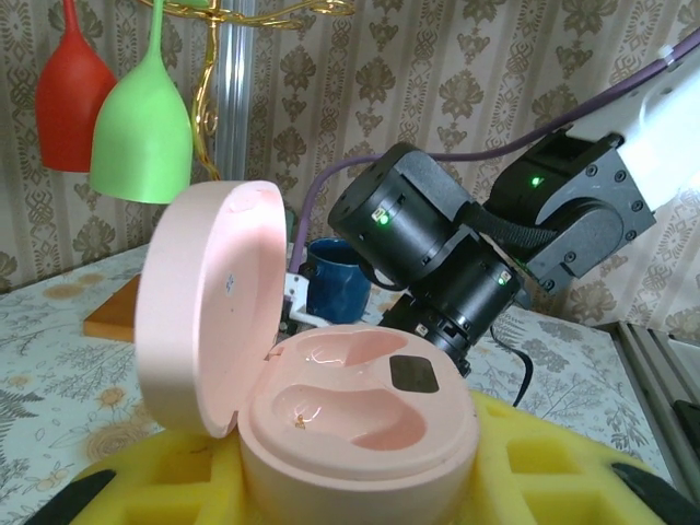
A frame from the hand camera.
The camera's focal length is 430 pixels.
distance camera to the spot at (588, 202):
229 millimetres.
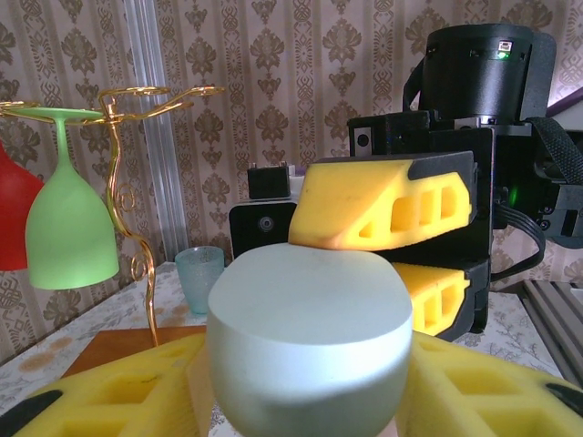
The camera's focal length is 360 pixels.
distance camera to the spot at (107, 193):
376 millimetres.
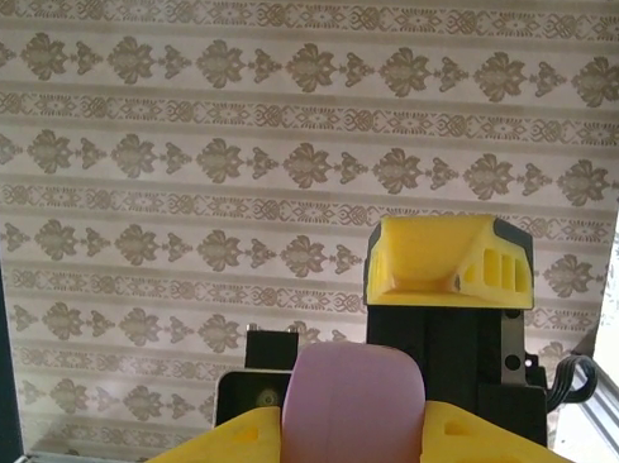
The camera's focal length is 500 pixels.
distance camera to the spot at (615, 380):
591 millimetres.
